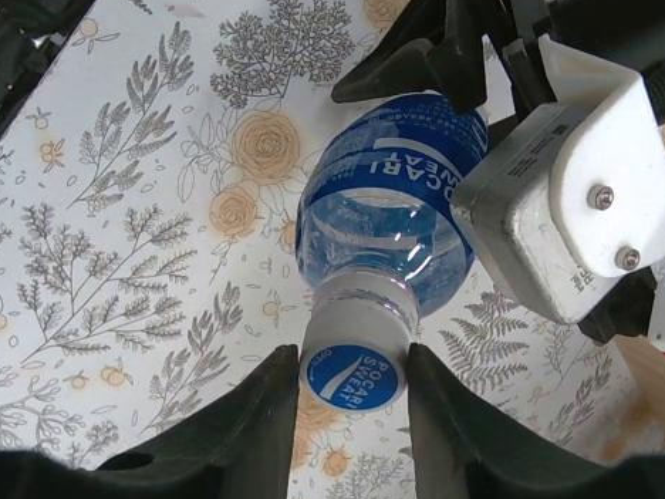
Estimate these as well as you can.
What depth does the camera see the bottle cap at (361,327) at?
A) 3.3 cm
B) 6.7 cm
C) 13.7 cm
C
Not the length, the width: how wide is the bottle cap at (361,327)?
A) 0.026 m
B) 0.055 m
A
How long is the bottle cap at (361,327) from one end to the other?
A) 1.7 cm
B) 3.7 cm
B
